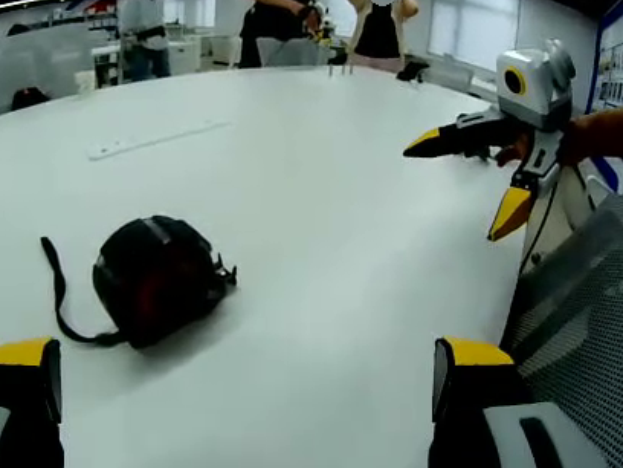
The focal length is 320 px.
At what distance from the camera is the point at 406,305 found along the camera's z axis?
29.2 centimetres

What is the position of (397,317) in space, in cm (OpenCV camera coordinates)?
(7.9, 7.6, 27.9)

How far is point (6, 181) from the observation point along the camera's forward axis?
1.118 ft

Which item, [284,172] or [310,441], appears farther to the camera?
[284,172]

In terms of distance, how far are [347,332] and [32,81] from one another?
1207 mm

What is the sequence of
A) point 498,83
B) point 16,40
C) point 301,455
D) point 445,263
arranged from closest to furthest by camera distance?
point 301,455, point 498,83, point 445,263, point 16,40

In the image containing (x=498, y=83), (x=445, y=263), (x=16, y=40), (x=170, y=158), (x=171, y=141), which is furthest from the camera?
(x=16, y=40)

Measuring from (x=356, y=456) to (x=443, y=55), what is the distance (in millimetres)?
6158

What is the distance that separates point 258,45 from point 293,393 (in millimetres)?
1629

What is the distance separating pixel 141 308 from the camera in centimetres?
18.2

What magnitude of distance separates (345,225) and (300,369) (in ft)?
0.654

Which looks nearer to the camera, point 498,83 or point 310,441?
point 310,441

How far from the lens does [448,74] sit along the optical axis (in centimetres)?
234.3

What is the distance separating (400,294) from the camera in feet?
0.993

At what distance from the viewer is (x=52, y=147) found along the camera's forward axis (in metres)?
0.455

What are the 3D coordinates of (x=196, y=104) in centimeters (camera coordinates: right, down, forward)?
(-29.4, -33.3, 74.8)

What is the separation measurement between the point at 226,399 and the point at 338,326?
0.359ft

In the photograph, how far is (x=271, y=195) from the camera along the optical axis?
421 mm

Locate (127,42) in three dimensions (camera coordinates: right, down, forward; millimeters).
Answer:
(-1686, -1787, 2269)

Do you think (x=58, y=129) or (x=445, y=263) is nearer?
(x=445, y=263)

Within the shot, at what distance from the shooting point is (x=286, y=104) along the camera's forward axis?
82.5cm

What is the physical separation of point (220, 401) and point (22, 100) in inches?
44.61

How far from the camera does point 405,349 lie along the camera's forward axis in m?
0.251
